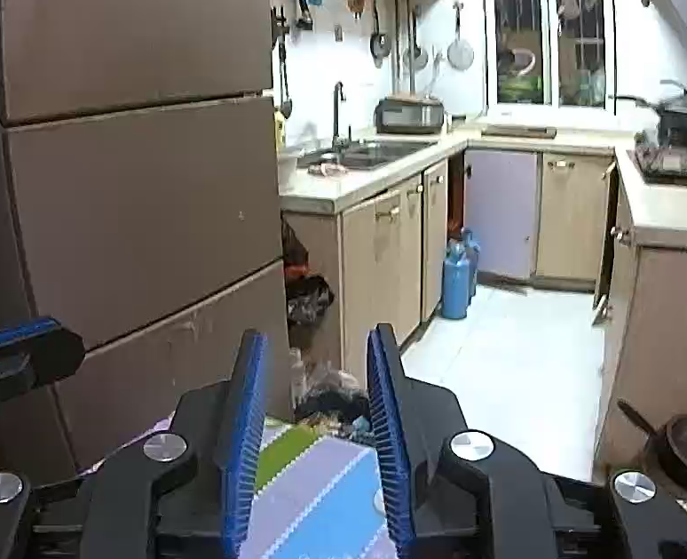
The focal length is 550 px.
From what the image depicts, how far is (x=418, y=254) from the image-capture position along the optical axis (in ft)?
7.13

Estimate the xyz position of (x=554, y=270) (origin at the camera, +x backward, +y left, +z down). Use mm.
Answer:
(-2715, -1098, -22)

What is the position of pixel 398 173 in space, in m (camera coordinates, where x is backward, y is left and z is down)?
(-1.888, -0.193, -0.367)

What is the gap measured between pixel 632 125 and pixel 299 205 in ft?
7.10

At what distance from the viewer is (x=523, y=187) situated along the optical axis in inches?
102.63

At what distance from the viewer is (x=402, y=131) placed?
2825 mm

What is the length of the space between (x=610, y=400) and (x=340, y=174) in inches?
43.86

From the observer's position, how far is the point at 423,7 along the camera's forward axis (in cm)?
287.8

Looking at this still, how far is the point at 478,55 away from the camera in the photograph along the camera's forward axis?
9.499 ft

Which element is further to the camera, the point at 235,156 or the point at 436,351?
the point at 436,351

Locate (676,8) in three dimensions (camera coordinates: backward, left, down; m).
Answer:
(-1.832, -1.474, -1.099)

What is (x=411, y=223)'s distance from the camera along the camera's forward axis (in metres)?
2.05

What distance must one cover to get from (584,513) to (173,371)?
35.79 inches

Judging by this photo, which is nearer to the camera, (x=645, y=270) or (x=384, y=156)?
(x=645, y=270)

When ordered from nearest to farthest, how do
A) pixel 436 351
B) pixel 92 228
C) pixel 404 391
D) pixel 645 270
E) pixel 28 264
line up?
pixel 404 391
pixel 28 264
pixel 92 228
pixel 645 270
pixel 436 351

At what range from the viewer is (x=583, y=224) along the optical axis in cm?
250.8

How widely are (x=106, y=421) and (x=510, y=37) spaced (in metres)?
2.97

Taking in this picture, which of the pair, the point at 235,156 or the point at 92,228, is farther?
the point at 235,156

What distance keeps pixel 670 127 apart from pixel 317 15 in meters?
1.58

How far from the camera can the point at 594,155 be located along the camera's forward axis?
2.40m

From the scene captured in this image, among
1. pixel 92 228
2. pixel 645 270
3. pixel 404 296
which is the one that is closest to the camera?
pixel 92 228

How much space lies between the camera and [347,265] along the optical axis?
1610 millimetres

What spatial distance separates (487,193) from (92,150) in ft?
7.55
